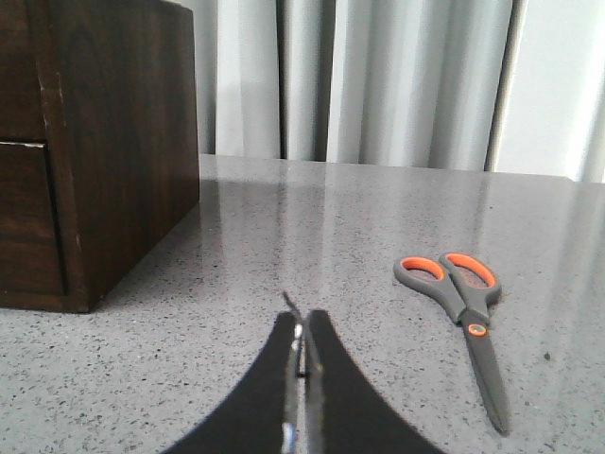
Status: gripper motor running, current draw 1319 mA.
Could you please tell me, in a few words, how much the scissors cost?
I can't tell from the photo.
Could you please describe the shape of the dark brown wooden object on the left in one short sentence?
It is boxy, with flat sides and straight edges.
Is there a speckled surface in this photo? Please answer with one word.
Yes
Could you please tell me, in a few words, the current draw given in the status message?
1319 mA
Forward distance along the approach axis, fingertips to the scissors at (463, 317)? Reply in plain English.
The approach-axis offset between the TCP and the scissors at (463, 317) is 17.1 cm.
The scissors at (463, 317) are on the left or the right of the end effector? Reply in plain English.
To grasp the scissors at (463, 317), the jaws have to slide right.
